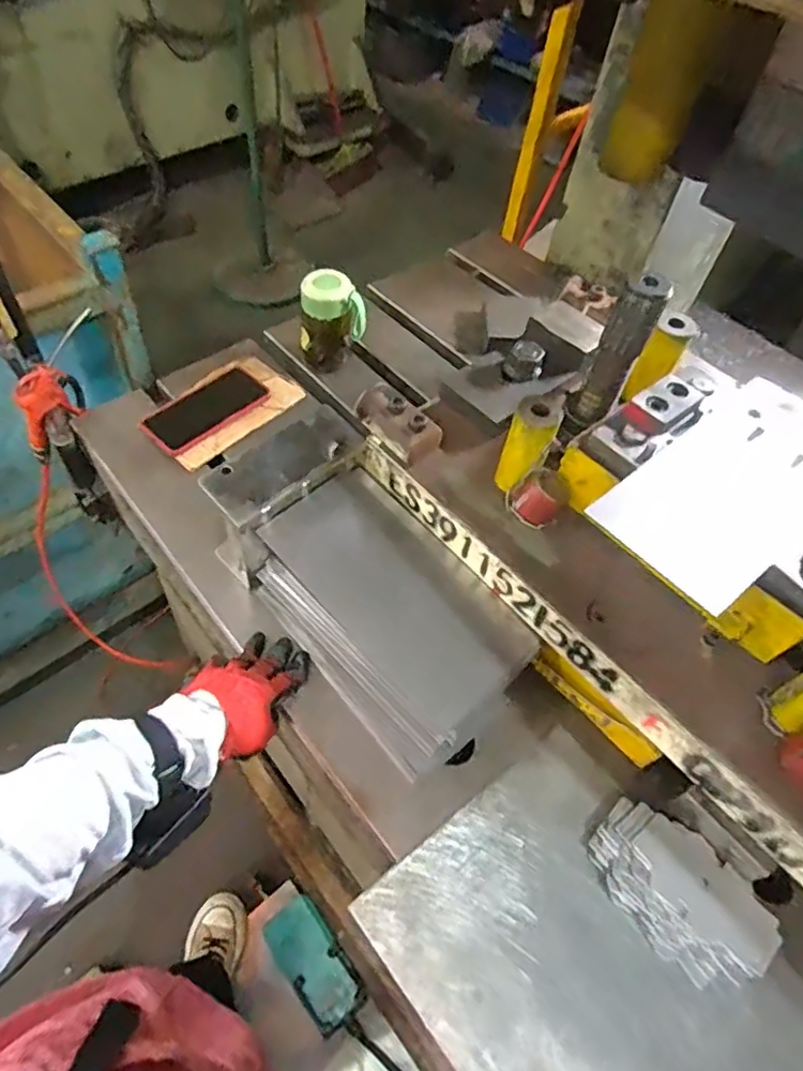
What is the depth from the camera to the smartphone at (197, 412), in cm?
83.9
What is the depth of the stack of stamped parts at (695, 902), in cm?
52.3
